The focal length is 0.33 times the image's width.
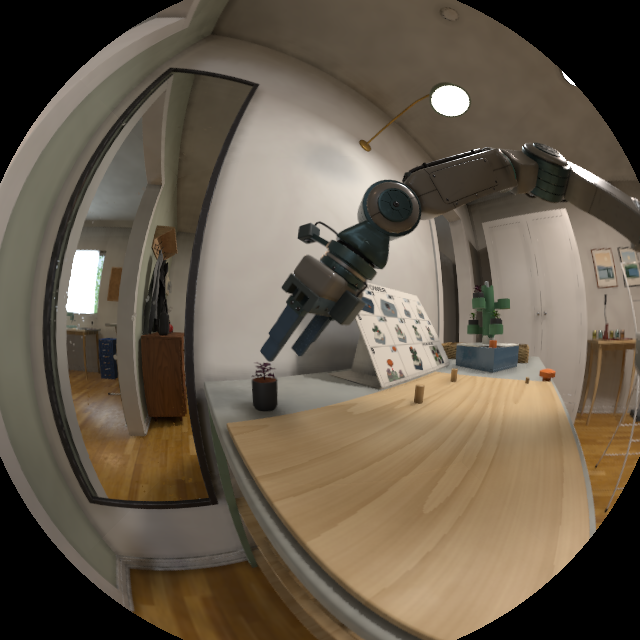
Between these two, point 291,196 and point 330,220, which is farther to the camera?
point 330,220

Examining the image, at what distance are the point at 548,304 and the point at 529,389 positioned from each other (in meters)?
1.762

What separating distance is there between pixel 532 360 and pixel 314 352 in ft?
2.980

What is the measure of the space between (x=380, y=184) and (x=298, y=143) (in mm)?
657

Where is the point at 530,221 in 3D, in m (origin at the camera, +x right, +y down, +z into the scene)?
(1.964, -0.919, 1.079)

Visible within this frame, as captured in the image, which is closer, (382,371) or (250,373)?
(382,371)

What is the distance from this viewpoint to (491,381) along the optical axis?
353mm

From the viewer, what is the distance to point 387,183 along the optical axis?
7.50 inches

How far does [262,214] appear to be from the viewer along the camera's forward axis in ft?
1.698

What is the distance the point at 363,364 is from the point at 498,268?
1.905 m

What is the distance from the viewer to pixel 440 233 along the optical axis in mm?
2493

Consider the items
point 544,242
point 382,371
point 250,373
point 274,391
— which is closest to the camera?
point 274,391

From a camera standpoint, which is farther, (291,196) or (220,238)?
(291,196)

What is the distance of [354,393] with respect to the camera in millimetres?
391

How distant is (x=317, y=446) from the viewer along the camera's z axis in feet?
0.594

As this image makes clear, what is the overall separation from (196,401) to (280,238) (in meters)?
0.472

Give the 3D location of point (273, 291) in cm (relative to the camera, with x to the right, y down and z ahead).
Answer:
(-12.2, -7.5, 53.8)

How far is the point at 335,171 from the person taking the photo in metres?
0.681

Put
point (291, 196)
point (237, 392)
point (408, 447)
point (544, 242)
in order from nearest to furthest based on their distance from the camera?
point (408, 447)
point (237, 392)
point (291, 196)
point (544, 242)

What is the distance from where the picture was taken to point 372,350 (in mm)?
453

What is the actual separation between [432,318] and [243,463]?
1168mm

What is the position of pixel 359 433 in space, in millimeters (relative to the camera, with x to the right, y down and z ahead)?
(44, 127, 208)

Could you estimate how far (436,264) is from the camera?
1.122 meters
